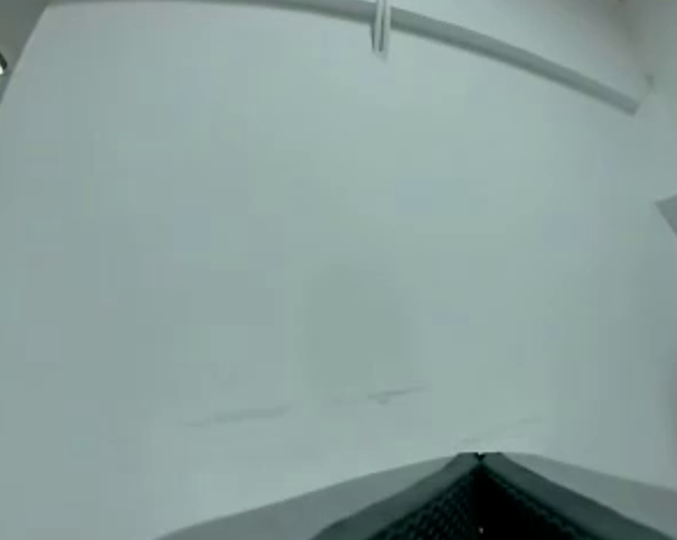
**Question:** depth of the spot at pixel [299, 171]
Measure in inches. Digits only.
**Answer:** 32.7

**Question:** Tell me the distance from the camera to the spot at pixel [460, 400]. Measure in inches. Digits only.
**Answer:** 30.1

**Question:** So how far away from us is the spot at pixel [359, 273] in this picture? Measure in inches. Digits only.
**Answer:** 31.6

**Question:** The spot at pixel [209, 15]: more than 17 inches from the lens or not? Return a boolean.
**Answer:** True

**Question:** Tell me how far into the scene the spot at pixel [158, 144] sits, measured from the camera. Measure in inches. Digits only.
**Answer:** 30.9

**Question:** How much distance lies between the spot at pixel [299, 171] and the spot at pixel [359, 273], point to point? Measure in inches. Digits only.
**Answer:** 10.8

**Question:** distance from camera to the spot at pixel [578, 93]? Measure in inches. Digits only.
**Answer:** 43.1

